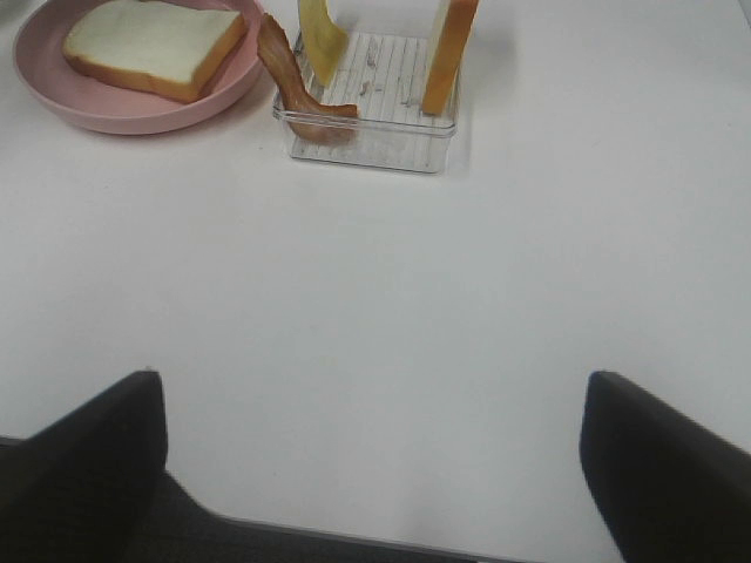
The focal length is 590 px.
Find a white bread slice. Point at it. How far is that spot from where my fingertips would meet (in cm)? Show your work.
Where the fingertips would meet: at (376, 413), depth ≈ 12.0 cm
White bread slice: at (160, 47), depth ≈ 47.7 cm
Forward = object depth − fingertip depth = 47.7 − 12.0 = 35.7 cm
Right of the fingertips ≈ -17.4 cm
Down from the fingertips ≈ -20.4 cm
Total distance = √(forward² + right² + down²) = √(35.7² + (-17.4)² + (-20.4)²) = 44.6 cm
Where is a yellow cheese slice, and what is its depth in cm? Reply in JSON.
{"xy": [324, 41], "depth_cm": 49.5}
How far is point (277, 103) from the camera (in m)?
0.422
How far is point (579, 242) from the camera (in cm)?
40.7
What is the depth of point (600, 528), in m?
0.301
